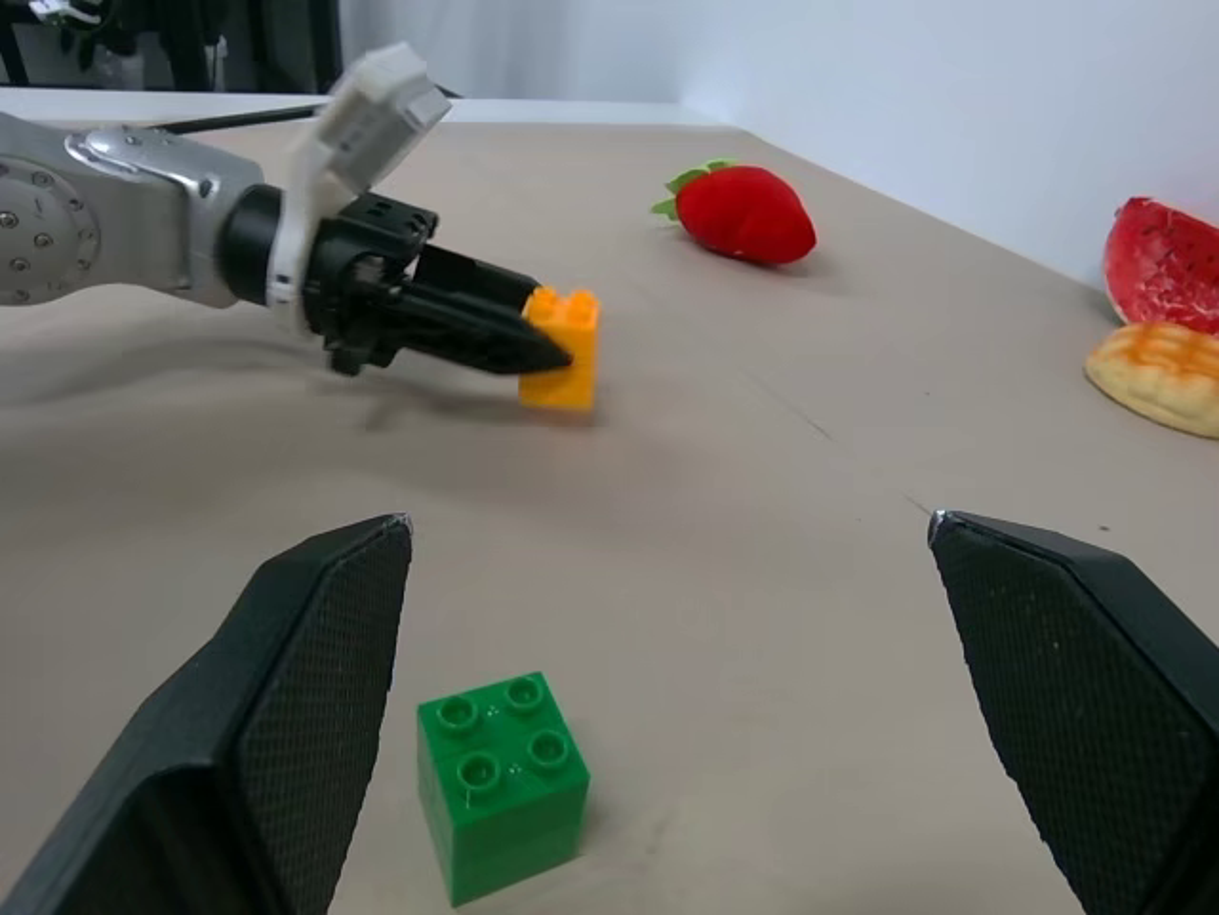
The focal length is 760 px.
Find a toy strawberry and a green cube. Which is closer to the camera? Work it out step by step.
Toy strawberry: pixel (747, 212), depth ≈ 49.5 cm
Green cube: pixel (499, 782), depth ≈ 15.3 cm
Depths: 15.3 < 49.5
Closer to the camera: green cube
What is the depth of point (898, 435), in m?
0.362
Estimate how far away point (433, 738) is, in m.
0.161
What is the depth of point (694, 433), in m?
0.336
